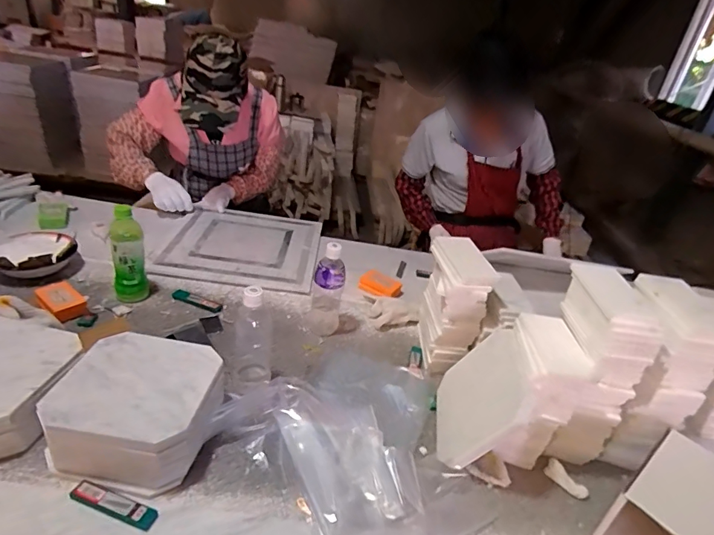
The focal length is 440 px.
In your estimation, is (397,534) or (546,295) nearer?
(397,534)

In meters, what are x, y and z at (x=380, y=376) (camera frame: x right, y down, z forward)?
(0.046, 0.216, 0.879)

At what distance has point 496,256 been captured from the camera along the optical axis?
123.2cm

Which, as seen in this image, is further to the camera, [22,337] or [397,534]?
[22,337]

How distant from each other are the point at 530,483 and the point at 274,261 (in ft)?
2.531

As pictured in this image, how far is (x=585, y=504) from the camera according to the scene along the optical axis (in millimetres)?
698

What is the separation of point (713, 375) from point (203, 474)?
77.6cm

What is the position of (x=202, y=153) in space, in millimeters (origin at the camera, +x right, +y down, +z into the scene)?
(-509, -377, 1463)

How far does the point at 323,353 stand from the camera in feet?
3.008

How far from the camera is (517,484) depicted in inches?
28.32

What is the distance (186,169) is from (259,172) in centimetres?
24.8

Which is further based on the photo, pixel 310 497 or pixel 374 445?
pixel 374 445

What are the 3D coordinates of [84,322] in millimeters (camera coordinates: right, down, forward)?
(-541, 110, 883)

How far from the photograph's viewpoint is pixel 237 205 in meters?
1.539

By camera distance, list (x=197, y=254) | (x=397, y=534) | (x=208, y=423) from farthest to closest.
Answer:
(x=197, y=254)
(x=208, y=423)
(x=397, y=534)

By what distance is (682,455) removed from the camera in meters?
0.682

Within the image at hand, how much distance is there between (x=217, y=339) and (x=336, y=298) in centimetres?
26.0

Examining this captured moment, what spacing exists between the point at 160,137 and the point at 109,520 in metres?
1.187

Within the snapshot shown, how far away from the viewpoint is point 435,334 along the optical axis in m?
0.876

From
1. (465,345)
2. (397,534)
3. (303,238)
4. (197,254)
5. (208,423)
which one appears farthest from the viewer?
(303,238)

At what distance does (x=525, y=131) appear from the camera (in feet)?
4.440

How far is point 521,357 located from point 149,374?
572 millimetres

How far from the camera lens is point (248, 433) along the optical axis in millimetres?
709
